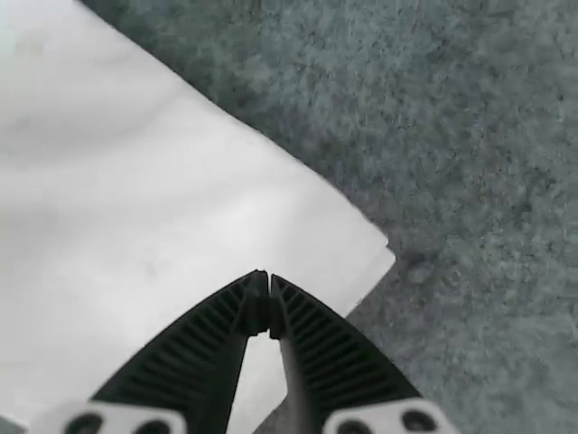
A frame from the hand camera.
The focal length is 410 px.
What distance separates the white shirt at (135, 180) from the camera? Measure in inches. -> 6.6
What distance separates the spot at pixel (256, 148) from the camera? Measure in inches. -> 6.7
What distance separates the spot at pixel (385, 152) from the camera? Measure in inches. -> 7.1
